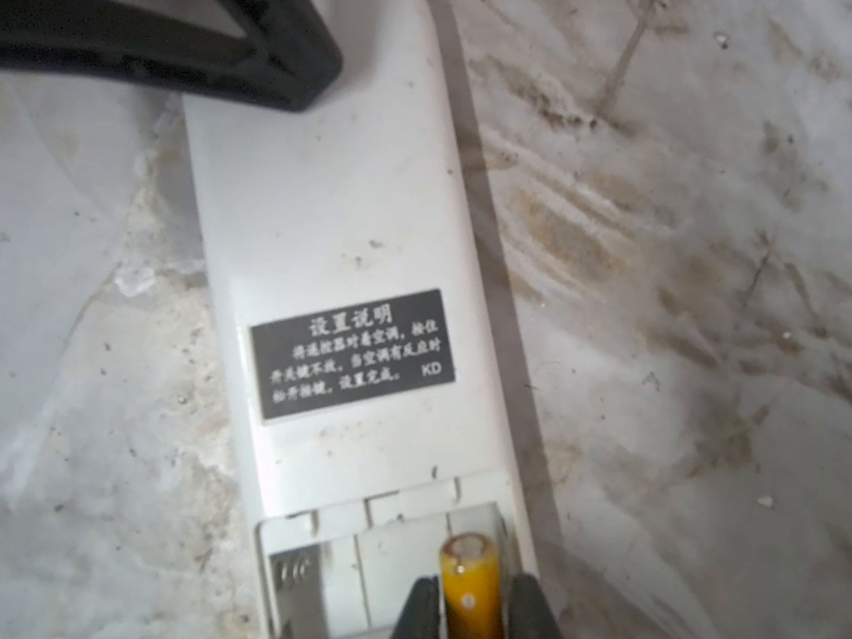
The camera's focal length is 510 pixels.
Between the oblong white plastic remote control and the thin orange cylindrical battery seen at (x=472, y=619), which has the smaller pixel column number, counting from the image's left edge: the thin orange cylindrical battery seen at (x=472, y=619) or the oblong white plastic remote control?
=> the oblong white plastic remote control
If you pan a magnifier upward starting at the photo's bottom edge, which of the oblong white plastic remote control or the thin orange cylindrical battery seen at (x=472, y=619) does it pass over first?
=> the thin orange cylindrical battery
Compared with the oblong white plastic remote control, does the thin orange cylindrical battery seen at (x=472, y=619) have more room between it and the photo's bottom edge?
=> no
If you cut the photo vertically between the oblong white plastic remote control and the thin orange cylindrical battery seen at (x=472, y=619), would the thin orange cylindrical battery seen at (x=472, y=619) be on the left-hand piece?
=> no
